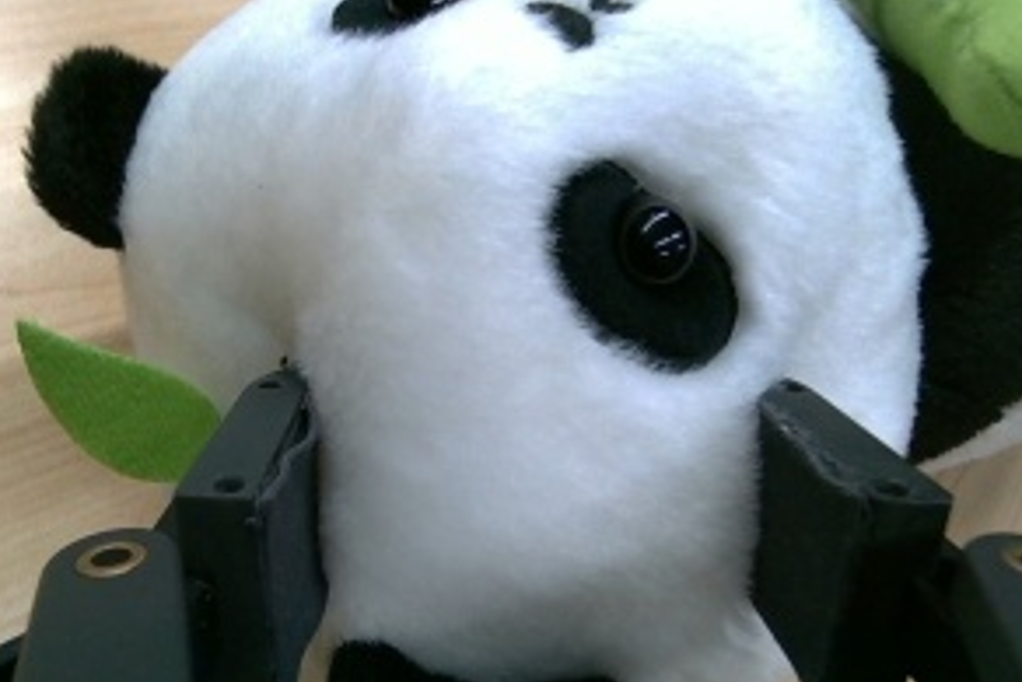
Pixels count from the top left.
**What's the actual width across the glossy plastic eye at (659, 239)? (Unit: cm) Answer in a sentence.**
The estimated width of the glossy plastic eye at (659, 239) is 1.1 cm.

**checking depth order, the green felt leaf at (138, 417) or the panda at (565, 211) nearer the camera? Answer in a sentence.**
Checking the green felt leaf at (138, 417) against the panda at (565, 211), the one with less depth is the panda.

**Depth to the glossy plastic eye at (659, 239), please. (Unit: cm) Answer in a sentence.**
The camera sees the glossy plastic eye at (659, 239) at a depth of 9.5 cm.

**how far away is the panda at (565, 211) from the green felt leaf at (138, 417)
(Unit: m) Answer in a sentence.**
The 3D distance between the green felt leaf at (138, 417) and the panda at (565, 211) comes to 0.084 m.

